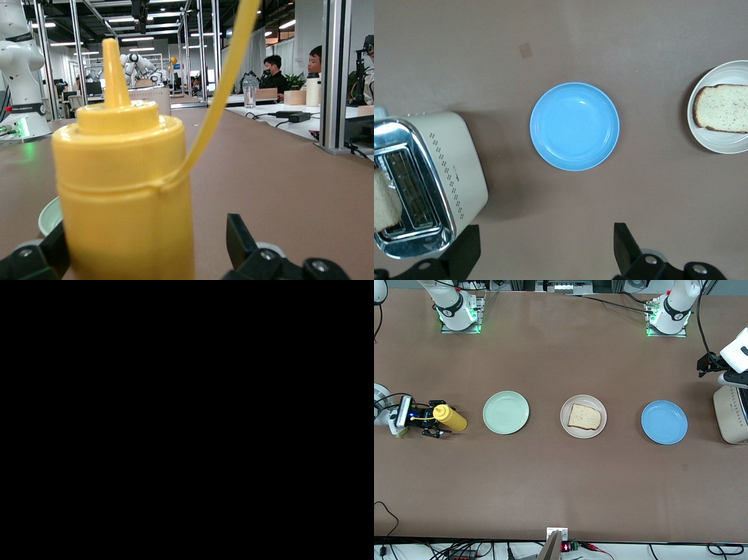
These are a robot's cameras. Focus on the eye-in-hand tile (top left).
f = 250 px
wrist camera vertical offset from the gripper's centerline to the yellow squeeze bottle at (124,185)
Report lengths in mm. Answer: up: 47
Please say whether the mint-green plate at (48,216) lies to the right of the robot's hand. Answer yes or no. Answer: No
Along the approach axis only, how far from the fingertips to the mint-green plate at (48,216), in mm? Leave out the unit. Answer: 155
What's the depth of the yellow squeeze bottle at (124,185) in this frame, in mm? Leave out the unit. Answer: 90
